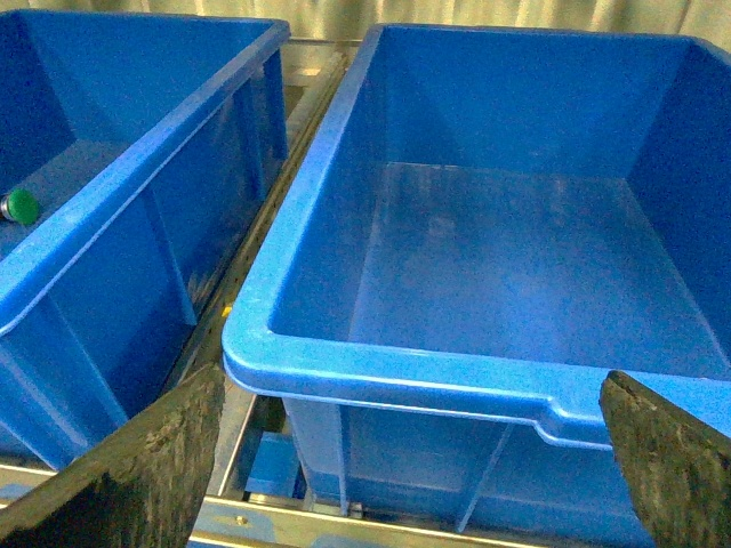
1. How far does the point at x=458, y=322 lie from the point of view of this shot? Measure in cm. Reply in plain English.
The point at x=458, y=322 is at a depth of 41.5 centimetres.
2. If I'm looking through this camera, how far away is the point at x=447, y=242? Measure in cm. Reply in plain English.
The z-distance from the camera to the point at x=447, y=242 is 50.3 centimetres.
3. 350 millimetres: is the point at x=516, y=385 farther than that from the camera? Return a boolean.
False
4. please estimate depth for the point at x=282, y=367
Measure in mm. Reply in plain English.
In camera coordinates, the point at x=282, y=367 has a depth of 153 millimetres.
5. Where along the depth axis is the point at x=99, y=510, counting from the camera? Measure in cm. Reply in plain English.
Along the camera's viewing axis, the point at x=99, y=510 is 6.1 centimetres out.
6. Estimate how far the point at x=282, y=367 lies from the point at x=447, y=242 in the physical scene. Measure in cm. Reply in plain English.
The distance of the point at x=447, y=242 from the point at x=282, y=367 is about 37.7 centimetres.
